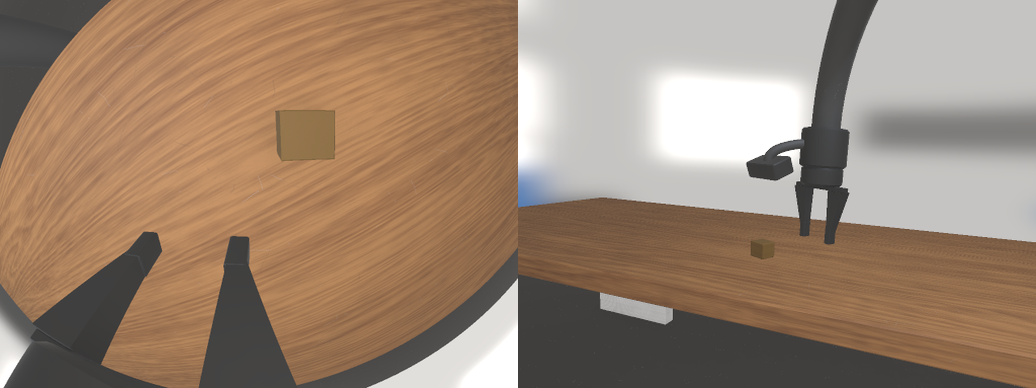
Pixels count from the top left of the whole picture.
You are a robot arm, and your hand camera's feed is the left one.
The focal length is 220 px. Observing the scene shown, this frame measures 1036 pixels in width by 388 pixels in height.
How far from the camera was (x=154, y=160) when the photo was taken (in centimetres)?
12.6

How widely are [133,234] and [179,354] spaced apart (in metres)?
0.195

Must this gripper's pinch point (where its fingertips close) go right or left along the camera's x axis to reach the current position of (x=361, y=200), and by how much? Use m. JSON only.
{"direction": "right", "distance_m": 0.107}

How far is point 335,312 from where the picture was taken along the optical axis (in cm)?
18.3

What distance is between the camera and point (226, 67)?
107 millimetres

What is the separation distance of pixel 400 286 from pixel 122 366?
48.4 centimetres

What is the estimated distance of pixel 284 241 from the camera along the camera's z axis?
149 mm

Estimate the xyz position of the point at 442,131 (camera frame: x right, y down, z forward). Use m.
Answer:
(0.143, -0.048, 0.119)

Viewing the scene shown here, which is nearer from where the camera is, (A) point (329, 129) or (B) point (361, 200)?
(A) point (329, 129)

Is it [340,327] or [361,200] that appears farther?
[340,327]

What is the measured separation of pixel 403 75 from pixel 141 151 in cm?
18.2

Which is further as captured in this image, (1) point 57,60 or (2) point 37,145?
(2) point 37,145

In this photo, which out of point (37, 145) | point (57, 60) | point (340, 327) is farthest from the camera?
point (340, 327)

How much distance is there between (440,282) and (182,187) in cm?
29.8

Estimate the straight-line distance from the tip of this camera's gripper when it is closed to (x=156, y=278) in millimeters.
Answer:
87

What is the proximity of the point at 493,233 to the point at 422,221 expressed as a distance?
0.183 metres

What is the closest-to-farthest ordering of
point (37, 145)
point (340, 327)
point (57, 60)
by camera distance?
point (57, 60) → point (37, 145) → point (340, 327)

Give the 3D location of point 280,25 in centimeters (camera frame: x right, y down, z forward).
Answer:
(1.2, -9.7, 9.8)

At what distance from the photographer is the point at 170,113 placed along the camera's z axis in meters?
0.116

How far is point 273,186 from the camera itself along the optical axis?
134mm

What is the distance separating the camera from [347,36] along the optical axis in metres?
0.099

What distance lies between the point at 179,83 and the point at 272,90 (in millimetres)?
55

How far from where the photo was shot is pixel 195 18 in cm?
9.4

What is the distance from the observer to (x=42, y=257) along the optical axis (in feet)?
0.532

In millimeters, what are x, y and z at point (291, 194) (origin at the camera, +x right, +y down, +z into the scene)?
(21, 0, 136)

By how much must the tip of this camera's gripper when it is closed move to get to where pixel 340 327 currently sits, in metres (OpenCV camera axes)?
(0.125, 0.119, 0.083)

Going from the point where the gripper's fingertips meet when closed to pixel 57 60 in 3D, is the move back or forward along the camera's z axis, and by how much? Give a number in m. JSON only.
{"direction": "back", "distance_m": 0.019}
